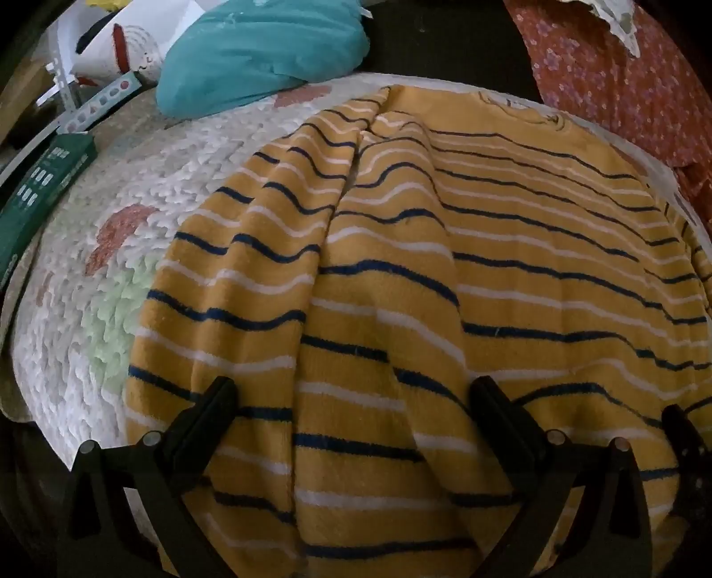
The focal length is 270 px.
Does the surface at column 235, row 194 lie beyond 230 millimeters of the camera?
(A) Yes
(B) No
B
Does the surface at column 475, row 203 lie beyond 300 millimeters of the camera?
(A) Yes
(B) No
B
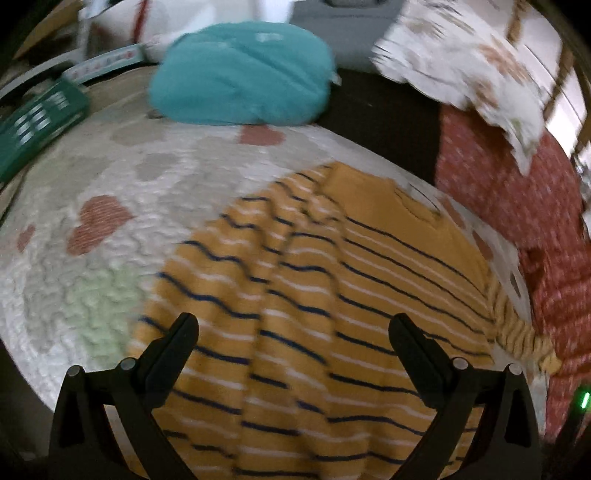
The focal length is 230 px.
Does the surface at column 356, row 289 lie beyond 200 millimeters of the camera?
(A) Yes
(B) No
A
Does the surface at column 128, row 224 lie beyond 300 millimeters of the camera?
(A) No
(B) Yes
A
